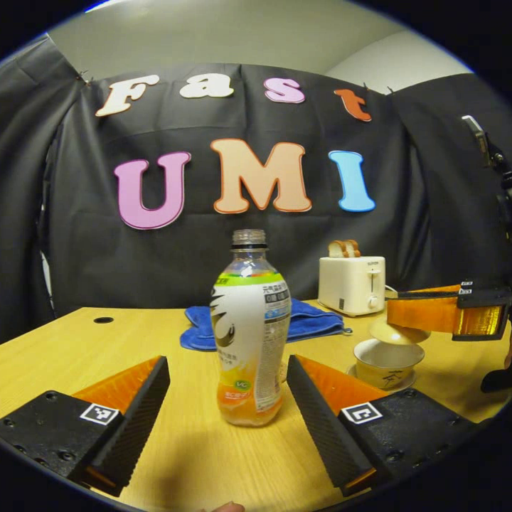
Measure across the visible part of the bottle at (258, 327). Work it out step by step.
Actual size ≈ 5.7 cm
Edge pixels: (212, 327), (288, 327)
Apparent size = 288 − 212 = 76 px
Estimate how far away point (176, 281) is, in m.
0.722
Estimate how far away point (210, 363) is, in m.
0.330
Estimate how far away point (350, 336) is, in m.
0.381
